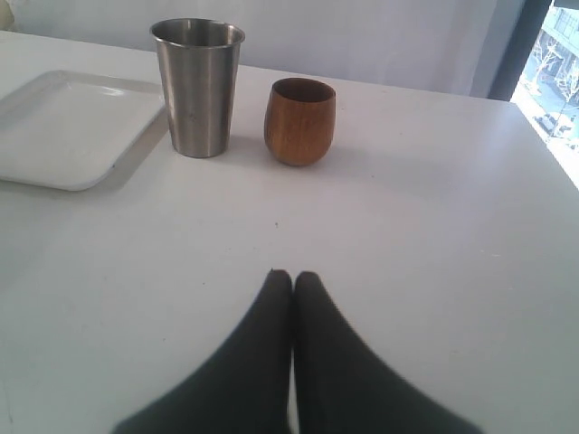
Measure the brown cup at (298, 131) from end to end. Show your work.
Physical size ≈ 10.0 cm
Endpoints: (295, 165), (304, 78)
Size in the image = √((304 - 295)² + (165 - 78)²) = 87 px
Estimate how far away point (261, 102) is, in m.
0.634
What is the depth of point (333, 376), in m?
0.070
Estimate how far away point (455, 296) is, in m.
0.355
